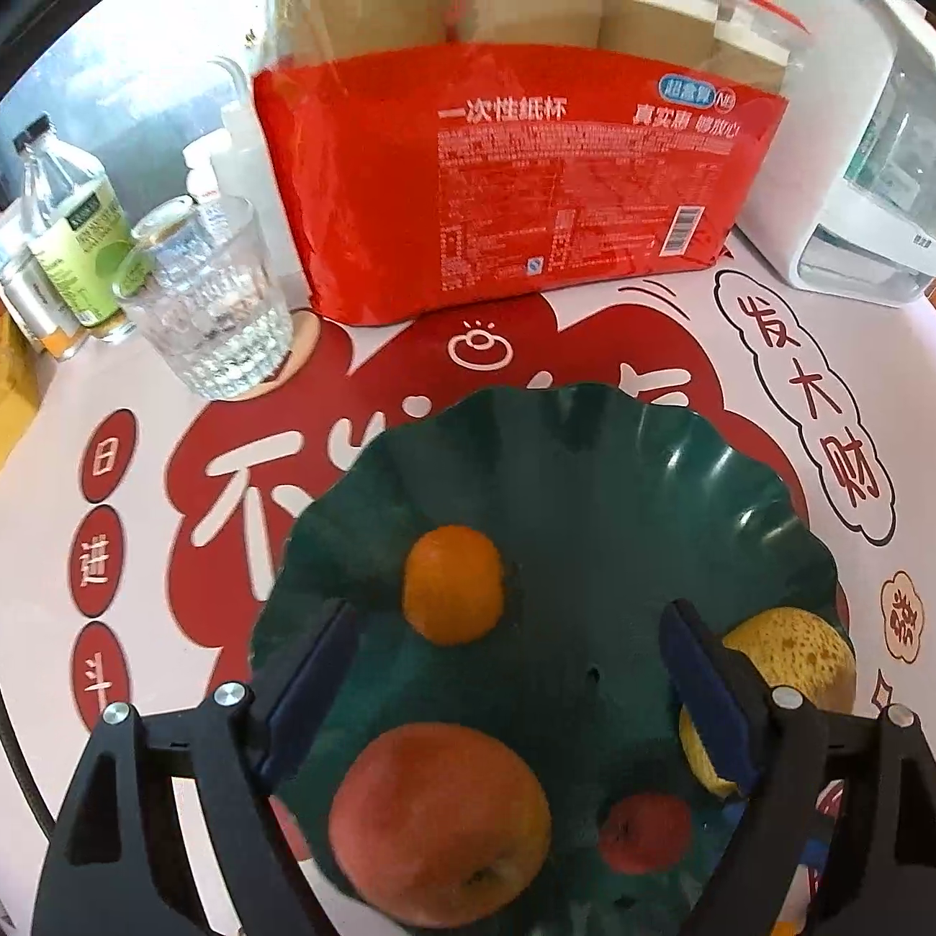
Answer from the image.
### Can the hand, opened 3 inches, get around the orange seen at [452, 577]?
Yep

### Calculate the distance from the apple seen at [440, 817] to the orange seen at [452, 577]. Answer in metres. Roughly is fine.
0.07 metres

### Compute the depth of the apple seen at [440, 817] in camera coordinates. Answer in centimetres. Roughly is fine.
9 centimetres

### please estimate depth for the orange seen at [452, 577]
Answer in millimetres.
138 millimetres

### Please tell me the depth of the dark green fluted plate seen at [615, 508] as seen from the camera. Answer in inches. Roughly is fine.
7 inches

